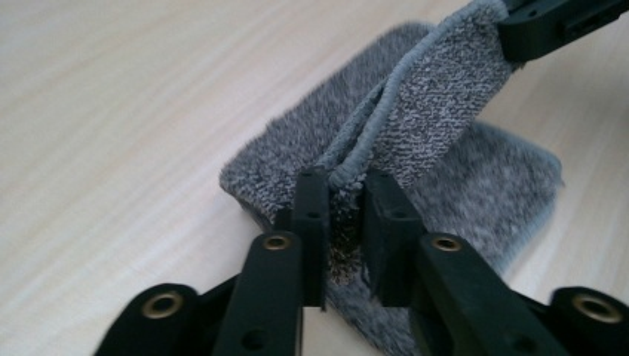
What is the distance between the camera and pixel 457,119?
roughly 13.1 centimetres
I'd like the distance from the camera to the towel seen at 423,111.
roughly 12.3 centimetres
Can you see whether pixel 242,37 or pixel 149,266 is farther from the camera?
pixel 242,37
Say the depth of pixel 95,171.
roughly 18.6 centimetres
depth from camera for pixel 107,149
roughly 19.4 centimetres
Which is closer to where the photo was taken from, pixel 202,306 or pixel 42,211?
pixel 202,306
How far is pixel 95,171 to the towel seen at 423,111?
roughly 18.2 centimetres
